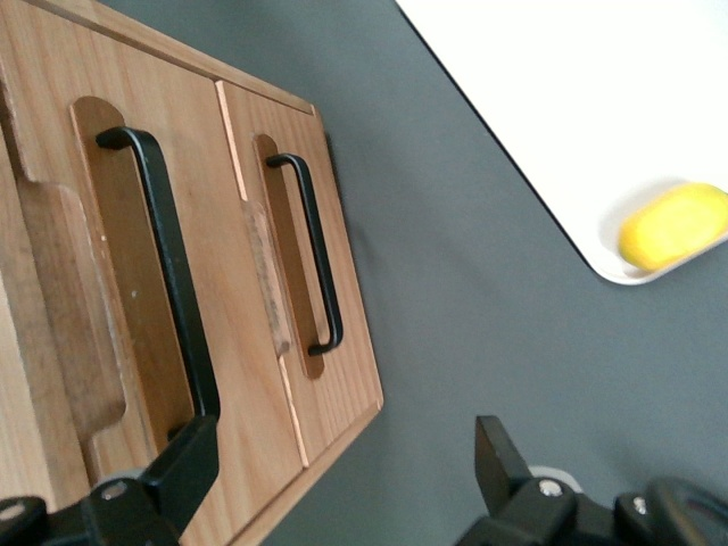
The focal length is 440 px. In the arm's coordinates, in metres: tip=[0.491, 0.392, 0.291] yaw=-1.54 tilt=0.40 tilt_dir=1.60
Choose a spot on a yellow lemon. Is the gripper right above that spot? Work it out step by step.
Yellow lemon: at (686, 218)
Spot straight below the gripper: (482, 287)
Gap right in the picture ≈ 0.157 m
Gap up in the picture ≈ 0.066 m
Picture right, in the arm's axes = (cos(yaw), sin(yaw)) = (cos(-1.54), sin(-1.54)) = (0.031, -1.000)
Picture up, in the arm's axes = (-sin(yaw), cos(yaw)) = (1.000, 0.031)
Move = gap right × picture right + gap up × picture up = 0.157 × (0.031, -1.000) + 0.066 × (1.000, 0.031) = (0.071, -0.155) m
Goal = tip + move = (0.491, 0.392) + (0.071, -0.155) = (0.562, 0.237) m
Distance to move = √(0.071² + (-0.155)²) = 0.170 m
Lined up (within 0.02 m)? 0.170 ≥ 0.02, so no
